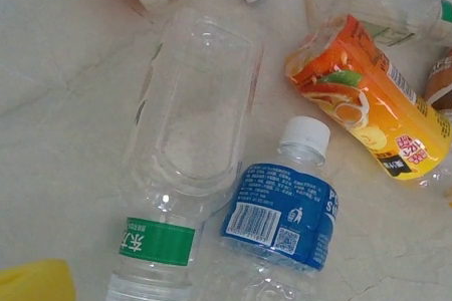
How far is the orange-yellow juice bottle at (378,103) laterally from where the fingertips are?
1) 8cm to the right
2) 8cm to the left
1) 8cm to the right
What's the straight-line gap from fingertip to the blue-labelled bottle at (277,221)?
1) 23cm
2) 12cm
2) 12cm
Looking at this photo, what's the depth of the orange-yellow juice bottle at (378,103)?
1) 40cm
2) 27cm
2) 27cm
